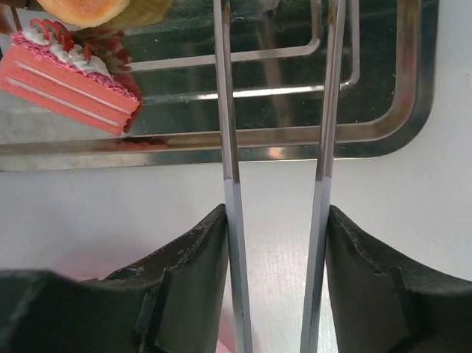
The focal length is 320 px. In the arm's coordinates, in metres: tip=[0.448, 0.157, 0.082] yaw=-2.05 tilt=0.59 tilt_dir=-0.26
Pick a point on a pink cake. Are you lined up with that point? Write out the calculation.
Pink cake: at (50, 72)
Where the gripper would land: (294, 165)
Offset right in the image ≈ -0.139 m
Offset up in the image ≈ 0.061 m
Image right, in the arm's axes = (cos(yaw), sin(yaw)) = (cos(-2.05), sin(-2.05)) = (-0.461, -0.887)
Image up, in the arm's axes = (-sin(yaw), cos(yaw)) = (0.887, -0.461)
Move = offset right · image right + offset up · image up = -0.139 · (-0.461, -0.887) + 0.061 · (0.887, -0.461) = (0.118, 0.095) m
New position = tip + move = (0.448, 0.157) + (0.118, 0.095) = (0.566, 0.252) m
Distance to move = √(0.118² + 0.095²) = 0.151 m
Lined up (within 0.02 m)? 0.151 ≥ 0.02, so no
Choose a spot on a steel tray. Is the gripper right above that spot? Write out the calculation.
Steel tray: at (19, 137)
Where the gripper would land: (294, 165)
Offset right in the image ≈ -0.208 m
Offset up in the image ≈ 0.014 m
Image right, in the arm's axes = (cos(yaw), sin(yaw)) = (cos(-2.05), sin(-2.05)) = (-0.461, -0.887)
Image up, in the arm's axes = (-sin(yaw), cos(yaw)) = (0.887, -0.461)
Move = offset right · image right + offset up · image up = -0.208 · (-0.461, -0.887) + 0.014 · (0.887, -0.461) = (0.108, 0.178) m
New position = tip + move = (0.448, 0.157) + (0.108, 0.178) = (0.556, 0.335) m
Distance to move = √(0.108² + 0.178²) = 0.208 m
Lined up (within 0.02 m)? 0.208 ≥ 0.02, so no
